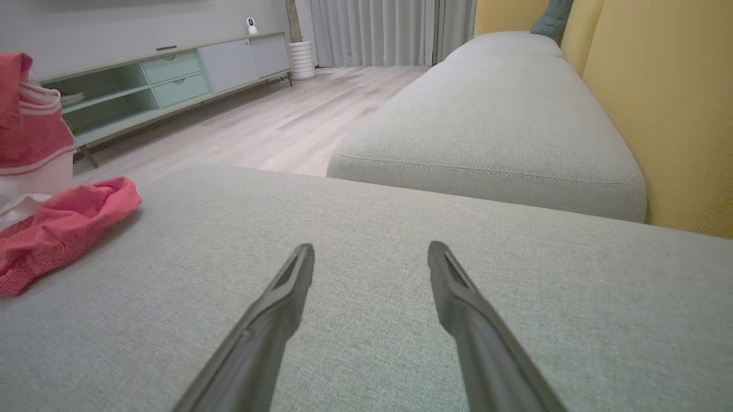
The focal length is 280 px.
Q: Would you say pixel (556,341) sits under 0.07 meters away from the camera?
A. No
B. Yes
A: A. No
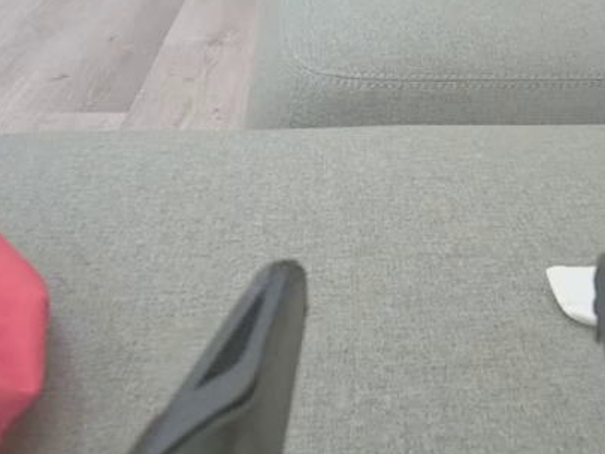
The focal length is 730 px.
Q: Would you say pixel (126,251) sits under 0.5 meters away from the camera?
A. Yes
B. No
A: A. Yes
